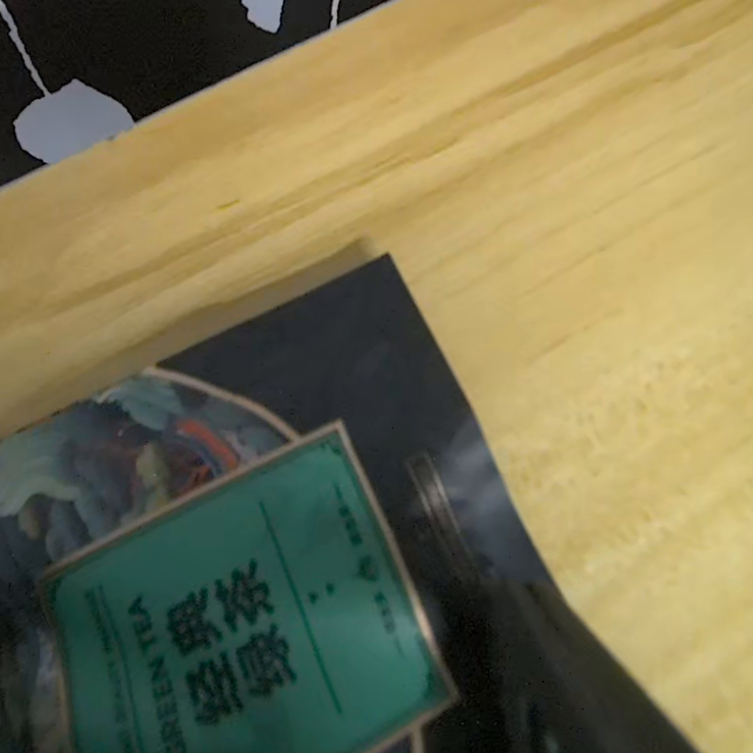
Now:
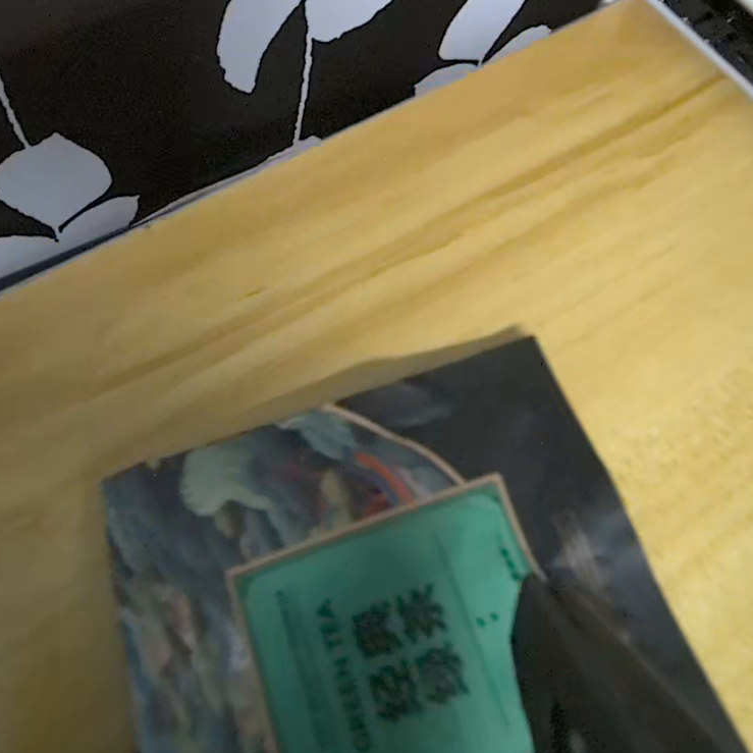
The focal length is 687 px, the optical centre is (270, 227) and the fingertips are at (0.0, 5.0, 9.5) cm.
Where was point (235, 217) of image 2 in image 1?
[214, 123]
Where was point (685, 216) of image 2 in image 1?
[730, 110]
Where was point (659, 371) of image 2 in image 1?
[691, 285]
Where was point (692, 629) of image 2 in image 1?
[718, 578]
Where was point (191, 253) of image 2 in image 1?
[163, 163]
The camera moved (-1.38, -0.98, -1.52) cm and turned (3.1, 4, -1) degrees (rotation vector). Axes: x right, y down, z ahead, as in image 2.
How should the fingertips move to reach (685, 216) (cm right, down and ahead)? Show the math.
Match in image 1: (730, 110)
Lens distortion: small, but non-square pixels can throw off triangulation
Depth by eye ≈ 15.2 cm
Right of the camera = (x - centre x) × depth / focal length = (685 - 270) × 15.2 / 687 = 9.2 cm
Down from the camera = (y - centre y) × depth / focal length = (216 - 227) × 15.2 / 687 = -0.2 cm
Offset = (right, down, depth) - fingertips = (9.2, -0.2, 15.2) - (0.0, 5.0, 9.5) = (9.2, -5.2, 5.7) cm
Between the fingers? no
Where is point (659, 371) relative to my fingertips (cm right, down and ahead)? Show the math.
Match in image 1: (691, 285)
Lens distortion: small, but non-square pixels can throw off triangulation
Depth by eye ≈ 13.5 cm
Right of the camera = (x - centre x) × depth / focal length = (659 - 270) × 13.5 / 687 = 7.6 cm
Down from the camera = (y - centre y) × depth / focal length = (371 - 227) × 13.5 / 687 = 2.8 cm
Offset = (right, down, depth) - fingertips = (7.6, 2.8, 13.5) - (0.0, 5.0, 9.5) = (7.6, -2.2, 4.0) cm
Between the fingers? no
